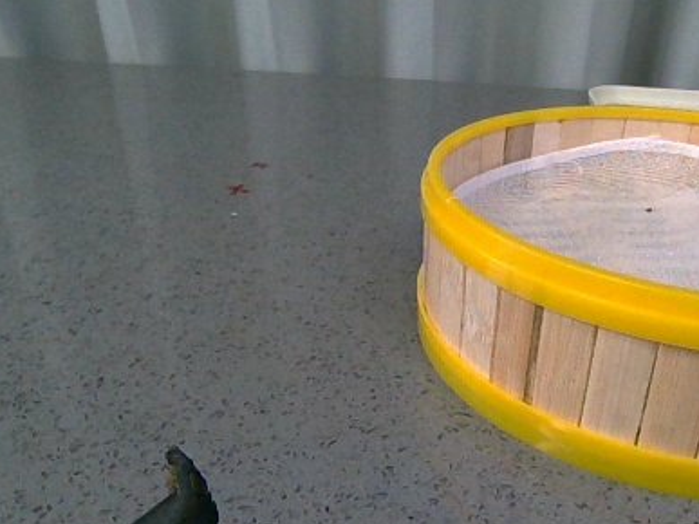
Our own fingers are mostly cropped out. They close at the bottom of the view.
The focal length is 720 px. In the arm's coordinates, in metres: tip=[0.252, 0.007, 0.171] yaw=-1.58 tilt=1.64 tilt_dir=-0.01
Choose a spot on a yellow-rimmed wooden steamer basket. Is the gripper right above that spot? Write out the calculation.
Yellow-rimmed wooden steamer basket: pixel (660, 387)
Where the gripper would land: below the image
Error right in the image ≈ 0.053 m
Error up in the image ≈ 0.096 m
Image right, in the arm's axes = (cos(yaw), sin(yaw)) = (cos(-1.58), sin(-1.58)) = (-0.009, -1.000)
Image up, in the arm's axes = (-sin(yaw), cos(yaw)) = (1.000, -0.009)
Move = error right * image right + error up * image up = 0.053 * (-0.009, -1.000) + 0.096 * (1.000, -0.009) = (0.096, -0.054) m
Goal = tip + move = (0.252, 0.007) + (0.096, -0.054) = (0.348, -0.047) m
Distance to move = sqrt(0.096^2 + (-0.054)^2) = 0.110 m
Lined up (within 0.02 m)? 0.110 >= 0.02, so no
